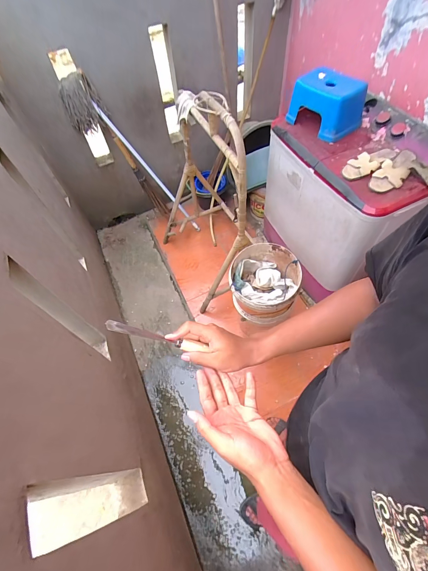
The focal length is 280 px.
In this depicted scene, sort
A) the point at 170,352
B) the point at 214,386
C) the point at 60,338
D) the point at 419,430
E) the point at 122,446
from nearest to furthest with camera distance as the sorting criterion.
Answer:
1. the point at 419,430
2. the point at 214,386
3. the point at 60,338
4. the point at 122,446
5. the point at 170,352

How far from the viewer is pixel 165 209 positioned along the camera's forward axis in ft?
6.997

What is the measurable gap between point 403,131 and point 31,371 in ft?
4.912

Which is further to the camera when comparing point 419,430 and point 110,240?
point 110,240

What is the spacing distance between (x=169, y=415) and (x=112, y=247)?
4.069ft

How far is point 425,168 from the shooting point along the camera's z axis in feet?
3.385

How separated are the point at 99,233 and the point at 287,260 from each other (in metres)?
1.463

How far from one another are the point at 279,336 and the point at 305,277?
3.934ft

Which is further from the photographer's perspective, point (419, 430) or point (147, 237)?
point (147, 237)

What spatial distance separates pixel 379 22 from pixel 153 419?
7.250ft

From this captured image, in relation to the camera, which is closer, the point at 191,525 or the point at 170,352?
the point at 191,525

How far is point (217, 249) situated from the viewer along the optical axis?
2.043m

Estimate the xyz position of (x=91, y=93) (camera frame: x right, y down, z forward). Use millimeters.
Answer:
(-604, -943, 1399)

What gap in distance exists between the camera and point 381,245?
443 millimetres

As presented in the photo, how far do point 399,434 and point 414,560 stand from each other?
0.079m

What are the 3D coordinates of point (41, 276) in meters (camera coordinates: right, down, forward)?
(-0.507, -0.025, 0.834)

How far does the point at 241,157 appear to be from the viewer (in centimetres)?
98.7

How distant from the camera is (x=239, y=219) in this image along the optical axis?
1.221 m

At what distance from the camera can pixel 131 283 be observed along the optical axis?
1924 mm

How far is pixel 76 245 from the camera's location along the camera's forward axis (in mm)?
1396

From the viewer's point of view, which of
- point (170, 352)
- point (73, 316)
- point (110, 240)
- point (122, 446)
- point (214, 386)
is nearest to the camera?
point (214, 386)

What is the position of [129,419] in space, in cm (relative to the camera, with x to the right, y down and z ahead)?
(-32.2, 50.7, 107.7)

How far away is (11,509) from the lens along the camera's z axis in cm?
40.2
